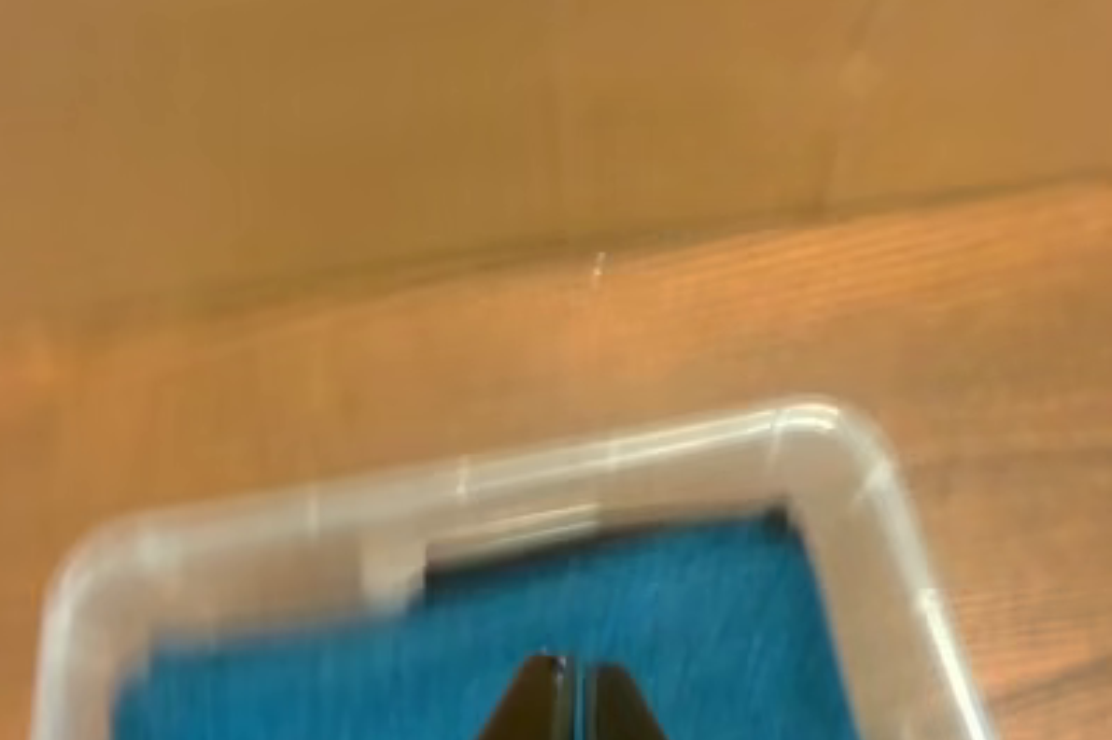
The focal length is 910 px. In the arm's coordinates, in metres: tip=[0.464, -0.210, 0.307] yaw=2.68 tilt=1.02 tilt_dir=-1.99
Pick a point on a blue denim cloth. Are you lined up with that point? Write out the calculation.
Blue denim cloth: at (292, 735)
Going straight down, the gripper lands: below the picture
Error right in the picture ≈ -0.096 m
Error up in the picture ≈ 0.033 m
Picture right, in the arm's axes = (cos(yaw), sin(yaw)) = (cos(2.68), sin(2.68)) = (-0.895, 0.445)
Picture up, in the arm's axes = (-sin(yaw), cos(yaw)) = (-0.445, -0.895)
Move = error right × picture right + error up × picture up = -0.096 × (-0.895, 0.445) + 0.033 × (-0.445, -0.895) = (0.071, -0.072) m
Goal = tip + move = (0.464, -0.210) + (0.071, -0.072) = (0.535, -0.282) m
Length of the move = √(0.071² + (-0.072)²) = 0.101 m
Lined up (within 0.02 m)? 0.101 ≥ 0.02, so no
